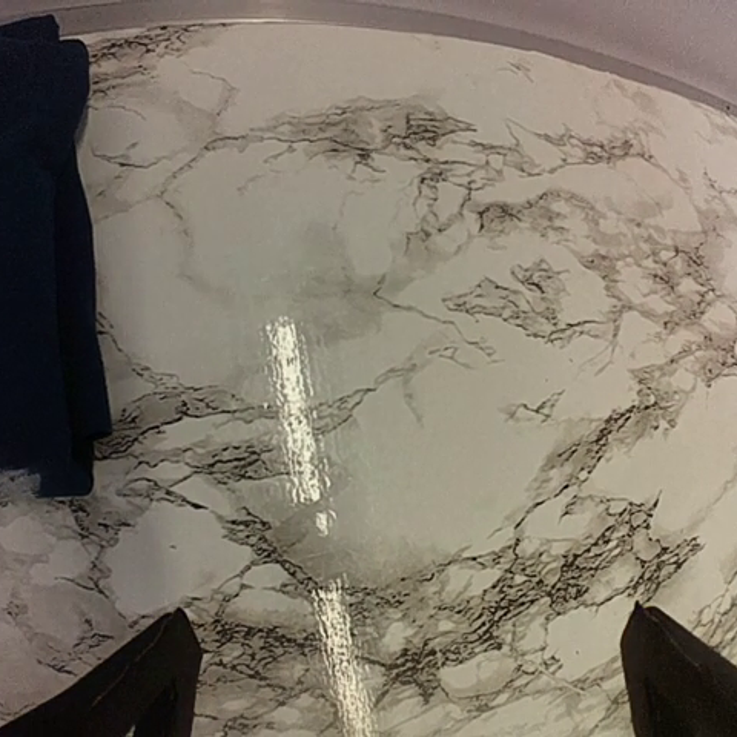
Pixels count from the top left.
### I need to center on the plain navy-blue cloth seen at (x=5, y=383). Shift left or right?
Going by the photo, left.

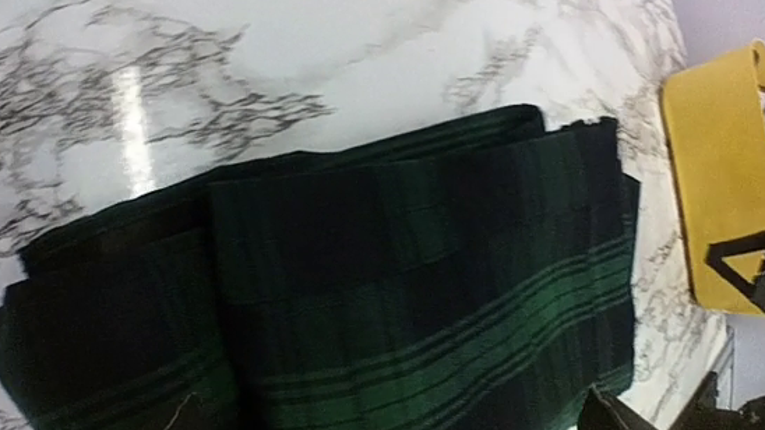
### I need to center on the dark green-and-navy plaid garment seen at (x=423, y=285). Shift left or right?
Going by the photo, right.

